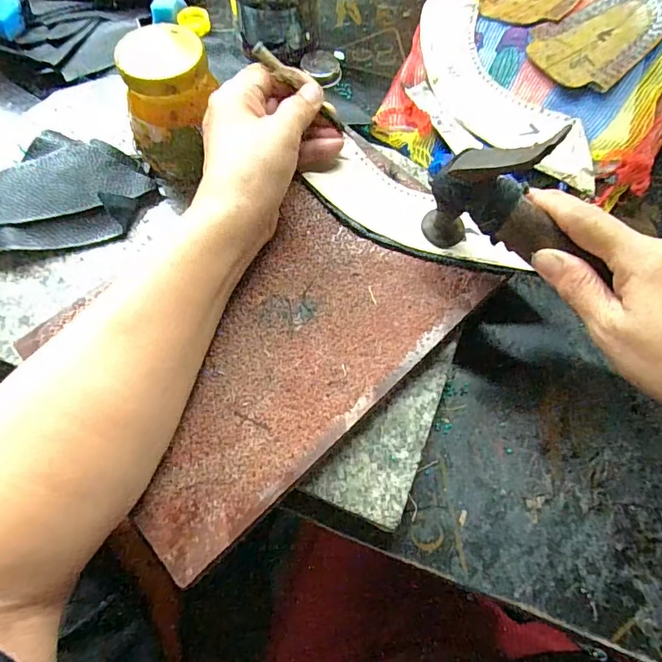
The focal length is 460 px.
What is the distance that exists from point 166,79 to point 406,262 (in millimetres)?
189

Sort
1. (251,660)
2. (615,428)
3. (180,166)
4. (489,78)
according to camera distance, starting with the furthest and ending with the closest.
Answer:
1. (251,660)
2. (489,78)
3. (180,166)
4. (615,428)

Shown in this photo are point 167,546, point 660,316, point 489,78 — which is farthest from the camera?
point 489,78

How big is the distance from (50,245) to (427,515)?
319 millimetres

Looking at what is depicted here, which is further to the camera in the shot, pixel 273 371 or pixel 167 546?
pixel 273 371

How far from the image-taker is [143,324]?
23.5 cm

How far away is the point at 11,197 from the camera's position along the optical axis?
338 mm

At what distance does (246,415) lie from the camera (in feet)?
0.885

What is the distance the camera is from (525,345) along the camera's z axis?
1.079 feet

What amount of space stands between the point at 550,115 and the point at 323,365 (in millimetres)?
284

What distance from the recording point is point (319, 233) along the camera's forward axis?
0.322 metres

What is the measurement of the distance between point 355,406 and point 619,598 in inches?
7.32

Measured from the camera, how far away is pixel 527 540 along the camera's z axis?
0.899 ft

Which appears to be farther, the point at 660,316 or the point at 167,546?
the point at 167,546

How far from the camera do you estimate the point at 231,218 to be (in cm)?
26.1

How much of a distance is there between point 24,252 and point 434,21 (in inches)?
16.23

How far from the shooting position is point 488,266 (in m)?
0.309

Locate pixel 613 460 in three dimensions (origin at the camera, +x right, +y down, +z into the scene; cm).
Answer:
(18.1, 8.3, 29.2)

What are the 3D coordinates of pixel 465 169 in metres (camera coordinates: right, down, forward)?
(0.072, -0.086, 0.246)

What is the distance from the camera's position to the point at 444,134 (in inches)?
15.57

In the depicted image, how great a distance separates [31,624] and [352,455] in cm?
16.8

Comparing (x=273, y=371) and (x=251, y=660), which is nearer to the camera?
(x=273, y=371)

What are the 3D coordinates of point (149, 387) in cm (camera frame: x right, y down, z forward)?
(-9.1, 2.8, 23.7)
